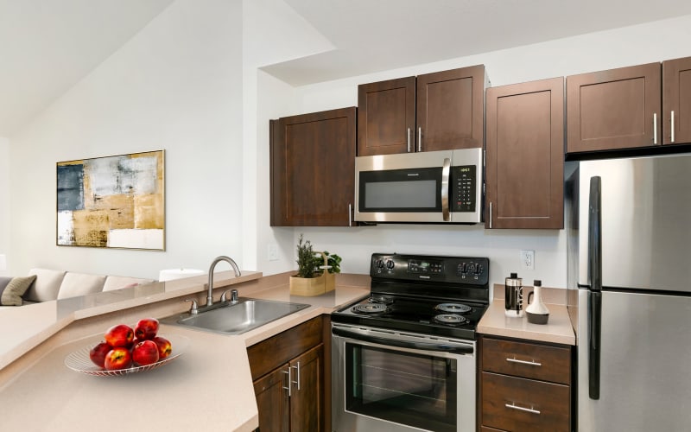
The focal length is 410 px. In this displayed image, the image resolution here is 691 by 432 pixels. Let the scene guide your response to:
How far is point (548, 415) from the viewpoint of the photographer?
5.81 feet

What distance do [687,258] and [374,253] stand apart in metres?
1.64

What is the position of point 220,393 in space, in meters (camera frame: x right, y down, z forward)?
(-0.35, 0.49, 1.12)

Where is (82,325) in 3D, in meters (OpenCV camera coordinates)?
(-1.05, 0.44, 1.62)

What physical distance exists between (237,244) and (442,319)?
67.3 inches

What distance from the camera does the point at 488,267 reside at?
2398 mm

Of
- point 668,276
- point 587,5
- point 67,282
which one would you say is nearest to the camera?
point 668,276

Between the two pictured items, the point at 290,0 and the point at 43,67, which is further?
the point at 43,67

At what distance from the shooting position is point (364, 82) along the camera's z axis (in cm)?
285

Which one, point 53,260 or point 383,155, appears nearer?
point 383,155

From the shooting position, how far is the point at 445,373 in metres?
1.94

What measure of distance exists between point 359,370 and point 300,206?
1.12 metres

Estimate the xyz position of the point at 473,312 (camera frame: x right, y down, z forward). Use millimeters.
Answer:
(696, 523, 2203)

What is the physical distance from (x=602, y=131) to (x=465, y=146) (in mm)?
632

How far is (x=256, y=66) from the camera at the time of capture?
2.74m

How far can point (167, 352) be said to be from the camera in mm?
1286

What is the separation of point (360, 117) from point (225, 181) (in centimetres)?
125

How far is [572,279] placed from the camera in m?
1.95

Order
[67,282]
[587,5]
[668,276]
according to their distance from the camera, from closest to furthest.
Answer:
1. [668,276]
2. [587,5]
3. [67,282]

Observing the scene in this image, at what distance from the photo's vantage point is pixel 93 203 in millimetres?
4012

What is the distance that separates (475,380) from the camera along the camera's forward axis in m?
1.87

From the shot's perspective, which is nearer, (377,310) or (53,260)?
(377,310)

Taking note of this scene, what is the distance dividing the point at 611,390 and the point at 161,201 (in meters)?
3.37
